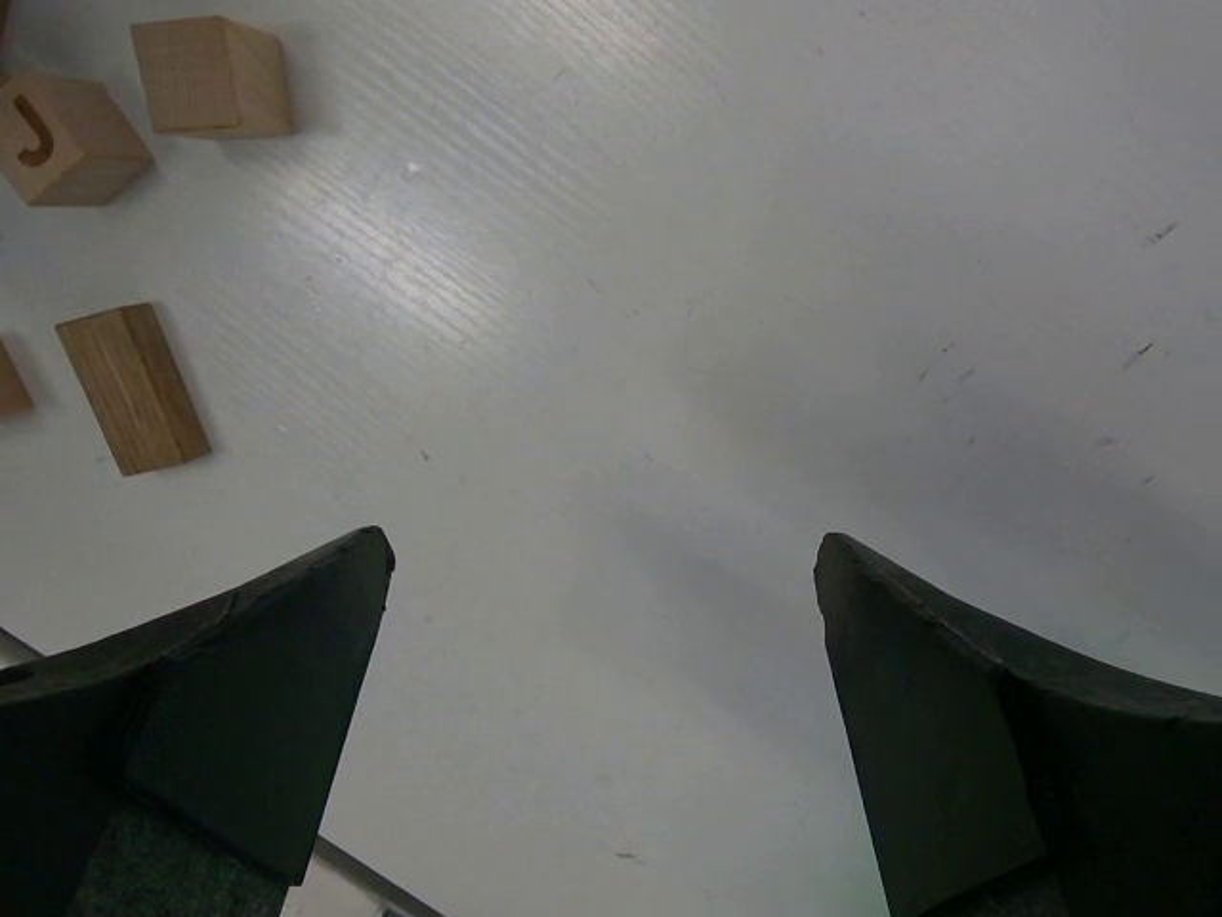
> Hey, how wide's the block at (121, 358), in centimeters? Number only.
3.3
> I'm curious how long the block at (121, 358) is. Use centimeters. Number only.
5.9
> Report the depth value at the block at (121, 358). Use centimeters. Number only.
26.7
